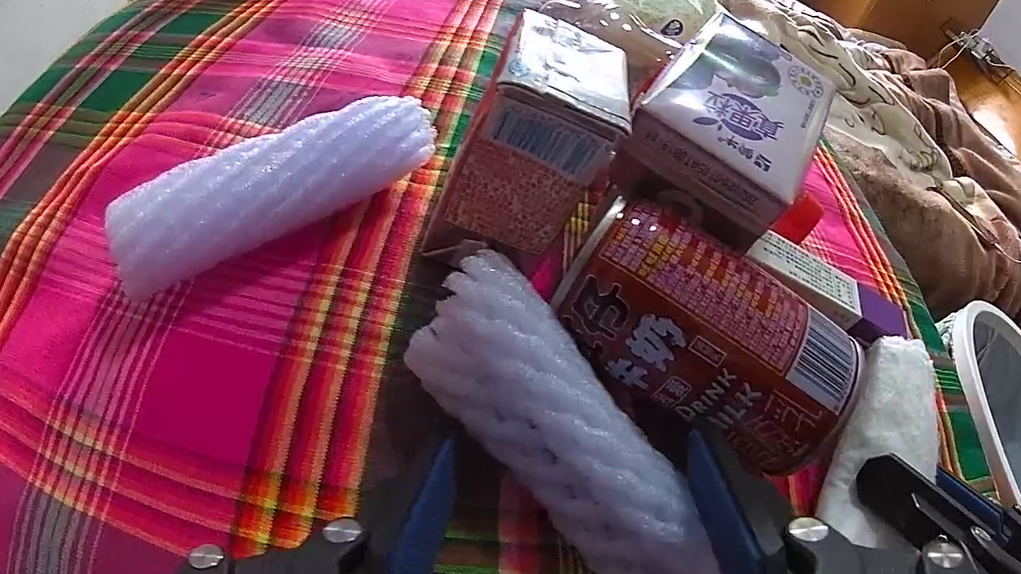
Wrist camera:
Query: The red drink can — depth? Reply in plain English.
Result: It's 11.5cm away.
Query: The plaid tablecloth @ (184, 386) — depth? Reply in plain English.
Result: It's 9.8cm away.
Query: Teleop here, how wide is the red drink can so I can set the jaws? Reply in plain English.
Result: Roughly 4.4cm.
